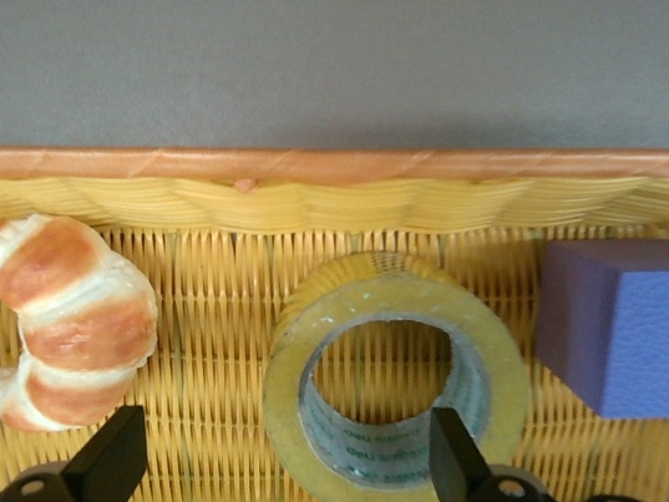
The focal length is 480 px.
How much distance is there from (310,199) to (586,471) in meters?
0.22

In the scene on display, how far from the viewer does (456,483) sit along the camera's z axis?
12.1cm

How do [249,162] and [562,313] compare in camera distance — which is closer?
[249,162]

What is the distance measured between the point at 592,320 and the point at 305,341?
11.6 centimetres

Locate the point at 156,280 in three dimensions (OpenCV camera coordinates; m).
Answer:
(-0.088, 0.015, 0.233)

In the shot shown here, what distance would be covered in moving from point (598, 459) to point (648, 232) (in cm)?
12.7

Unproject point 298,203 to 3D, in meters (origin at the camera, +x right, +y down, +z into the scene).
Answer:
(-0.015, -0.019, 0.198)

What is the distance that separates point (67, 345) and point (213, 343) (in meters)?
0.07

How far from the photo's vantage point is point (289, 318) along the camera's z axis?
20.2 cm

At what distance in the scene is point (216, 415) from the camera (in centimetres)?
25.0

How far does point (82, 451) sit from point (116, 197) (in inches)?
4.07

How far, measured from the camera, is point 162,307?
237mm

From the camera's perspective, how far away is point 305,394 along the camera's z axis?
213mm

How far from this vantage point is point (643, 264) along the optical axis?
0.19 metres

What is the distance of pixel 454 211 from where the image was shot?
0.21 metres

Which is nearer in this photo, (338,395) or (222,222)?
(222,222)

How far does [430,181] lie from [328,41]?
91 millimetres

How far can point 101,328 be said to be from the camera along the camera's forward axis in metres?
0.19

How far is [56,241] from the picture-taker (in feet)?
0.63

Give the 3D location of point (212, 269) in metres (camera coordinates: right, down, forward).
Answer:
(-0.060, 0.009, 0.235)

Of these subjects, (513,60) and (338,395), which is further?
(338,395)
